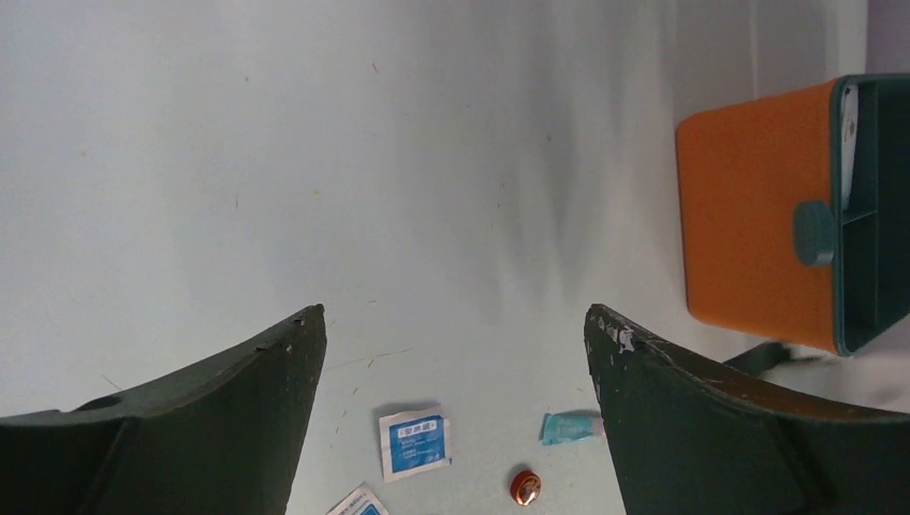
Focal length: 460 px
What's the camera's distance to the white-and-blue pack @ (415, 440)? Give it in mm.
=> 313 mm
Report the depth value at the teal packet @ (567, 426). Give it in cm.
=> 38.5 cm
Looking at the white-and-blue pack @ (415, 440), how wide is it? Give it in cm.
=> 4.8 cm
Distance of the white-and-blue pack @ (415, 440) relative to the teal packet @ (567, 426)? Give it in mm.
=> 140 mm
